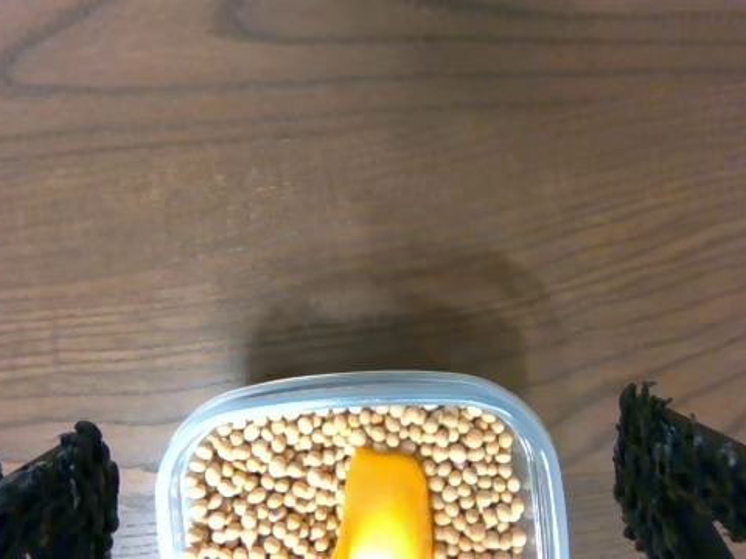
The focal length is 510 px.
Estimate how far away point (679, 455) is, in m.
0.078
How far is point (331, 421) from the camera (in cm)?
21.2
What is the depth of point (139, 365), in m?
0.275
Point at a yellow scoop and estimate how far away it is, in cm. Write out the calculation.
Position in the image: (387, 505)
Edges: (344, 503), (428, 503)
Span in pixels = 428 − 344 = 84 px
Physical span ≈ 3.3 cm
Depth = focal length × physical span ÷ span in pixels = 510 × 3.3 ÷ 84 = 20.0 cm
